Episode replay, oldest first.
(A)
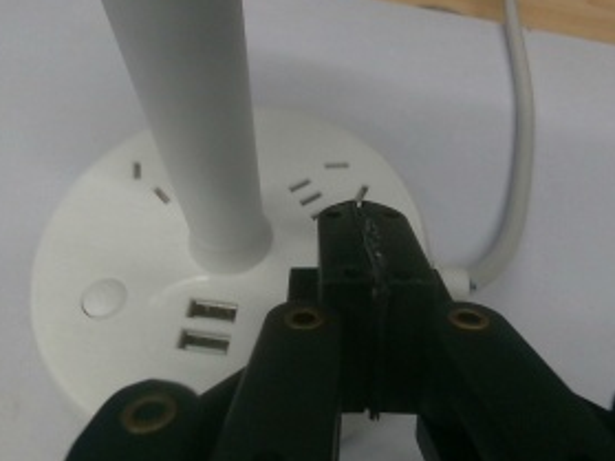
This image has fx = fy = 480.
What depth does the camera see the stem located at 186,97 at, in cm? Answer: 8.8 centimetres
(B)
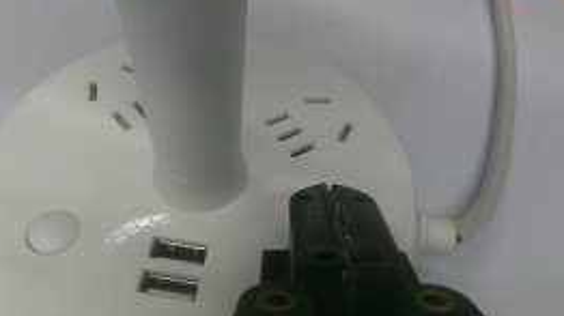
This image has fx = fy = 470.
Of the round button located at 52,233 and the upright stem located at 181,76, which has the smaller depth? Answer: the upright stem
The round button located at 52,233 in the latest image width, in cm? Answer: 1.2 centimetres
